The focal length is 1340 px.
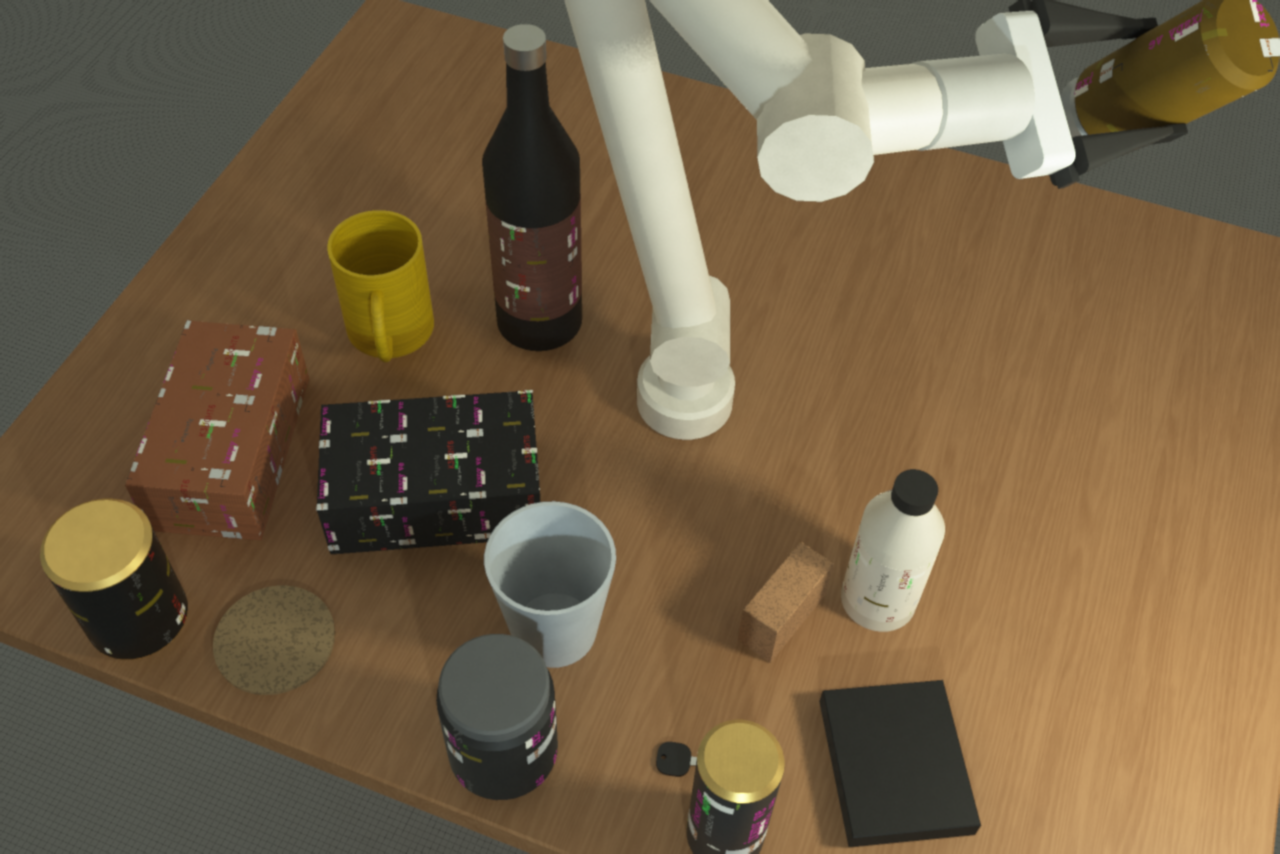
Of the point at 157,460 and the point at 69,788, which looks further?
the point at 69,788

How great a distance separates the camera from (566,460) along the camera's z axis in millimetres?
1101

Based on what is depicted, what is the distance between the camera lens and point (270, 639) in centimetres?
99.4

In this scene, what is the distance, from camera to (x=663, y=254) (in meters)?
0.961

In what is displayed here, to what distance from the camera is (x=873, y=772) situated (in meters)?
0.927

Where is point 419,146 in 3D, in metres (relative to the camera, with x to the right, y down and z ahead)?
(-0.216, -0.275, 1.319)

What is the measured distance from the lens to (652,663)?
3.263 ft

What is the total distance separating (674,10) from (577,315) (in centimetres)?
46.4

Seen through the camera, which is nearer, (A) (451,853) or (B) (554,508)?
(B) (554,508)

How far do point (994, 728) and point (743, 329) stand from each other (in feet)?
1.342

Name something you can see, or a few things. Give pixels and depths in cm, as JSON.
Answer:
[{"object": "bottle", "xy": [533, 206], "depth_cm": 102.9}]

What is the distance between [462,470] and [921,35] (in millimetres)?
1933

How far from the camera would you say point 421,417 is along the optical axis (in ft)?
3.420

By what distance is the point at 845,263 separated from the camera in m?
1.240

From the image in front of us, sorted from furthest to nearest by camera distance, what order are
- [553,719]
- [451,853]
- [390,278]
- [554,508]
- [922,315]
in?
[451,853], [922,315], [390,278], [554,508], [553,719]

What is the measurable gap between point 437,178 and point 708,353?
40.3 centimetres

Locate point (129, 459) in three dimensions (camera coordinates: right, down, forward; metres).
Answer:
(-0.414, 0.026, 1.091)

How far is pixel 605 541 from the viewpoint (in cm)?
94.0
